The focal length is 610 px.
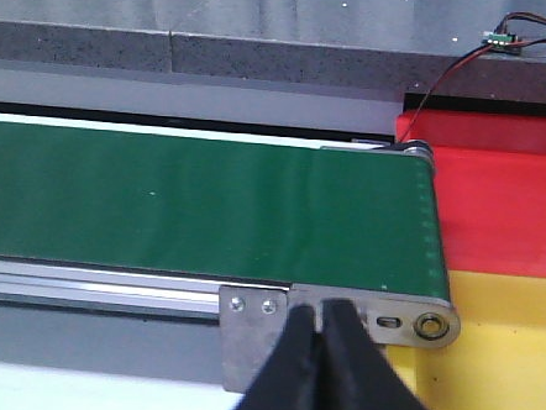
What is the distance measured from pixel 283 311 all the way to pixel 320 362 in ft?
0.678

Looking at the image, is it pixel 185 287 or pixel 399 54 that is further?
pixel 399 54

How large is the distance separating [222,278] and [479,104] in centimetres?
36.0

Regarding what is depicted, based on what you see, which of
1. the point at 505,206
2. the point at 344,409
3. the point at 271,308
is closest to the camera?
the point at 344,409

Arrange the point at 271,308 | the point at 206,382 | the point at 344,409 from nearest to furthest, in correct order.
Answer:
the point at 344,409, the point at 271,308, the point at 206,382

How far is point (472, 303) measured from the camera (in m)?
0.365

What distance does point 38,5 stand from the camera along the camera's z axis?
2.064 ft

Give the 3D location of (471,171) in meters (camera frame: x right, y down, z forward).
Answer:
(0.178, -0.030, 0.535)

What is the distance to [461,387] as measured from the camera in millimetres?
324

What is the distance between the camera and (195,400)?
32.3 cm

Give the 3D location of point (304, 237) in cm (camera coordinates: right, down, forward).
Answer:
(1.7, 1.8, 32.6)

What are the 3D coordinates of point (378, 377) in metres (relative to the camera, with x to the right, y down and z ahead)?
(0.015, 0.024, 0.084)

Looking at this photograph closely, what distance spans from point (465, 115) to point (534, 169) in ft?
0.261

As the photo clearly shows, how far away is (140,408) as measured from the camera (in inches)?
12.58

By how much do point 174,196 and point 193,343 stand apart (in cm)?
8.5

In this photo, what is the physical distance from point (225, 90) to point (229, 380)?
0.336m

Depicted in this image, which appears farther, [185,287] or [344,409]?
[185,287]

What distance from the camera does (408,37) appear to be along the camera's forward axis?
565mm

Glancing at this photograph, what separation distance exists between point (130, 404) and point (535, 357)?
22.2cm

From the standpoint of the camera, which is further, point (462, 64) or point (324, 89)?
point (324, 89)

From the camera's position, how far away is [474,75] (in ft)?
1.729

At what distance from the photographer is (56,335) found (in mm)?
365

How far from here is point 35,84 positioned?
62.3 cm
